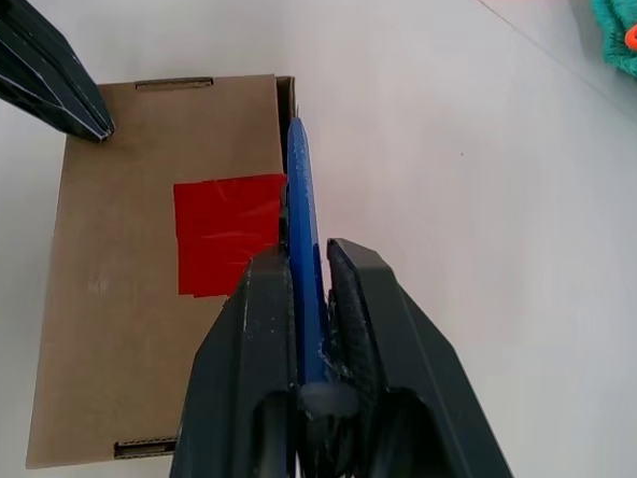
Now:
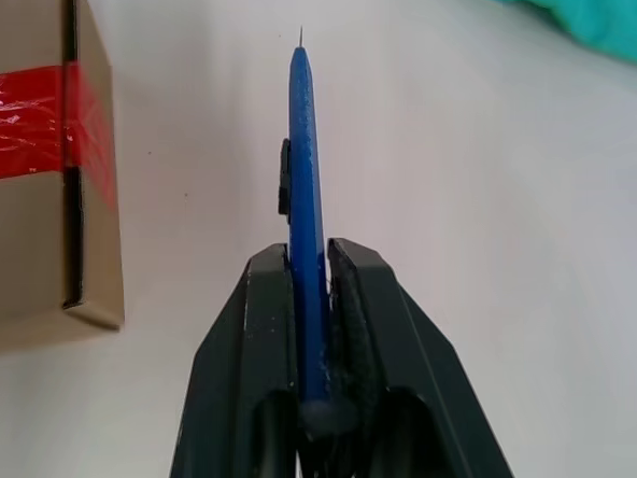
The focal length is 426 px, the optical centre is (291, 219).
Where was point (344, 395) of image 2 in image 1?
on the gripper
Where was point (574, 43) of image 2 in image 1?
out of view
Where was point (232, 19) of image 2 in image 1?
[415, 115]
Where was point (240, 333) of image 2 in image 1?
on the gripper
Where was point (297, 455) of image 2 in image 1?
on the gripper
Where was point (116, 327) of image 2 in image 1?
hidden
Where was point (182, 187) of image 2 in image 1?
hidden
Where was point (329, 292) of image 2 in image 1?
on the gripper
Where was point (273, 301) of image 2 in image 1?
on the gripper
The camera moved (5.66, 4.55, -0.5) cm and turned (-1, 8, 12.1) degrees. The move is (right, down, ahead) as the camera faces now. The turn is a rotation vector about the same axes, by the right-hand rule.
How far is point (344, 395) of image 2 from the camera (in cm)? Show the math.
Same point in image 1: it moves with the camera, so can't triangulate
Estimated depth ≈ 6.5 cm
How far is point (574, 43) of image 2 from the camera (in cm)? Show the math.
Same point in image 1: out of view, so can't triangulate
Estimated depth ≈ 27.3 cm
